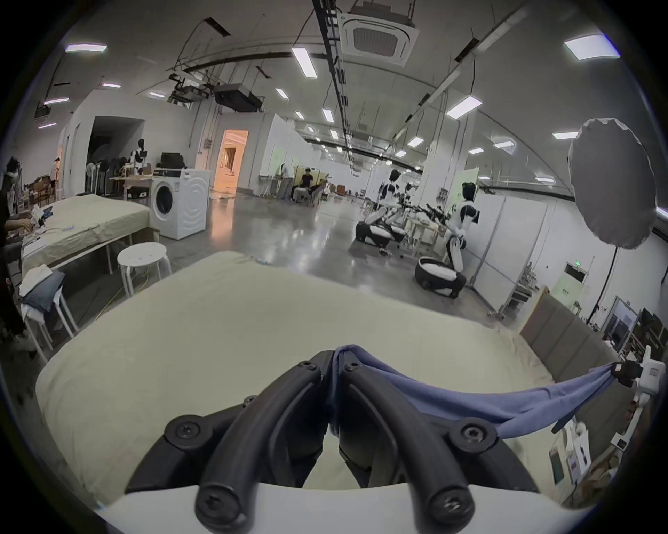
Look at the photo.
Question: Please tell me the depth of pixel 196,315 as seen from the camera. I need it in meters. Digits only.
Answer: 0.5

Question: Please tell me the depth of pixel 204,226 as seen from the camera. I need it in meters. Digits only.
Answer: 2.3

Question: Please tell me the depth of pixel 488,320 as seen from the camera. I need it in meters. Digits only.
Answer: 2.1

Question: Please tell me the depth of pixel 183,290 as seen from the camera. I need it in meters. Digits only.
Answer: 0.6

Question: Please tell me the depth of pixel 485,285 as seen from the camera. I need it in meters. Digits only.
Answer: 2.7

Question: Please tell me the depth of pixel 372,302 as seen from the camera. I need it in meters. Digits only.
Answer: 0.9

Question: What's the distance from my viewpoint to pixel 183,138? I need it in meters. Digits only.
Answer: 4.6

